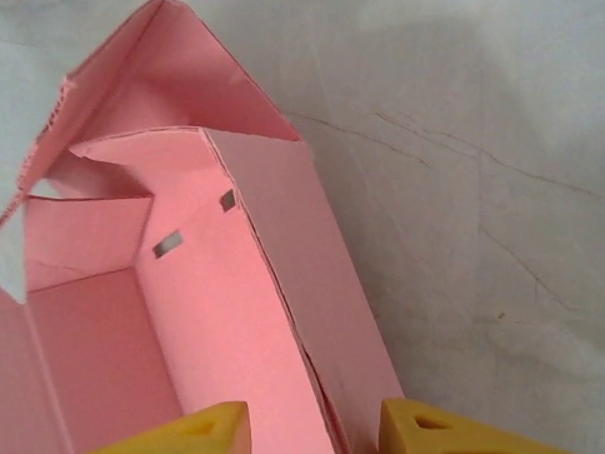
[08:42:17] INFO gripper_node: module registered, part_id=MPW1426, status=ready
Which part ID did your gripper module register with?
MPW1426
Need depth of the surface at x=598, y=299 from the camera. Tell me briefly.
Seen from the camera, the surface at x=598, y=299 lies at a depth of 106 millimetres.
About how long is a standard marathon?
About 42.2 kilometres
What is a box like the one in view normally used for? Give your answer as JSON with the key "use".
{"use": "holding, storing or packaging items"}
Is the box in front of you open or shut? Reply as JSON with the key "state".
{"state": "open"}
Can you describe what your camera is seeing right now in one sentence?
A pink cardboard box with its flaps raised lies on a creased, whitish surface, with two yellow gripper fingers at the bottom edge of the view.
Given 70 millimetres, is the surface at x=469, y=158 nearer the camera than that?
no
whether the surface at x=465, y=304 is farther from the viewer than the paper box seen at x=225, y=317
no
